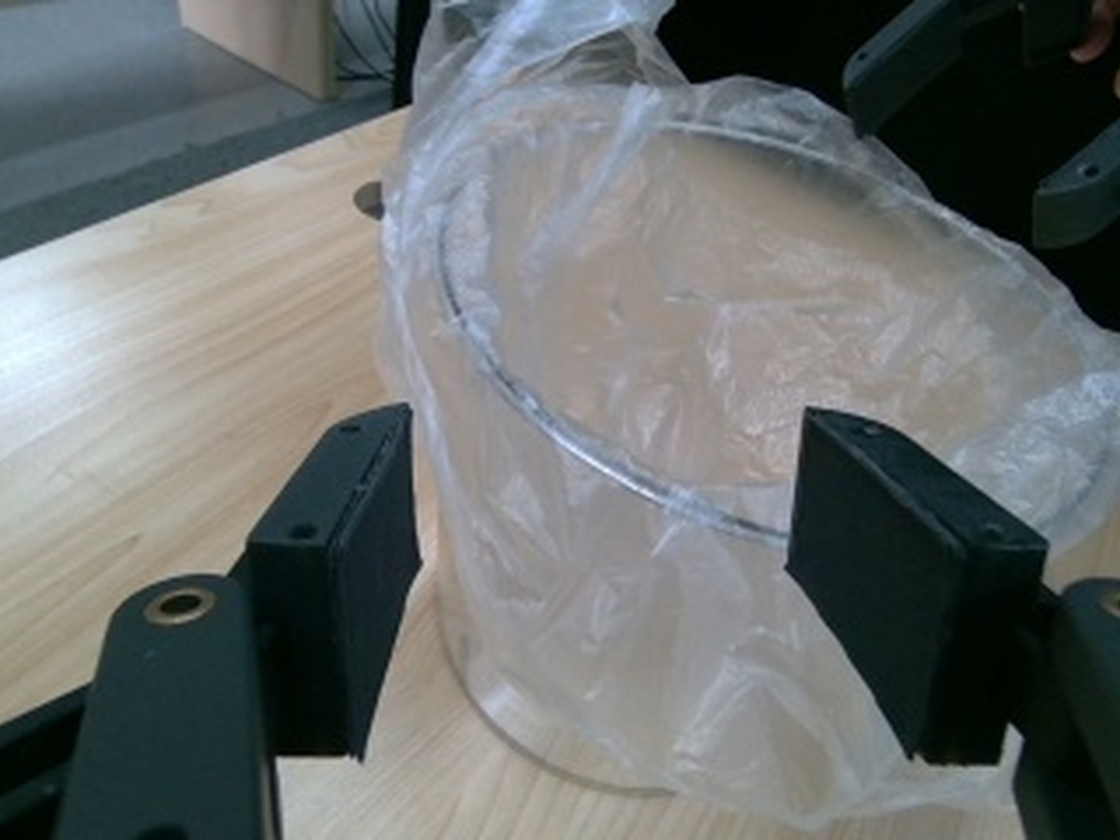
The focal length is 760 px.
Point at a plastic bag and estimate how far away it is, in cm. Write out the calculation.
Position in the image: (778, 316)
Endpoints: (578, 777), (831, 109)
Size in the image = √((831 − 578)² + (777 − 109)²) = 714 px
Physical size ≈ 23.5 cm
Depth = focal length × physical size ÷ size in the image = 760 × 23.5 ÷ 714 = 25.0 cm
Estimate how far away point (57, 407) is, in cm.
32.1
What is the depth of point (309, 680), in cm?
7.4
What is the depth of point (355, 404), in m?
0.35
